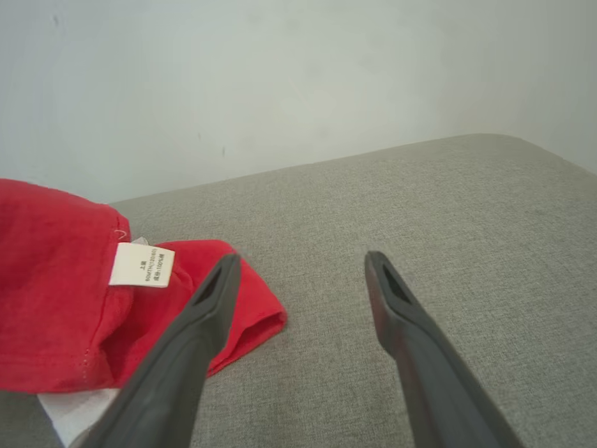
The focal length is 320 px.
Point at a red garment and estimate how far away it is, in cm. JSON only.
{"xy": [22, 324], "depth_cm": 14.0}
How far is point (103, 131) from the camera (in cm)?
51.5
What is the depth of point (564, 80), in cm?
52.7
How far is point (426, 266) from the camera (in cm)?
22.4
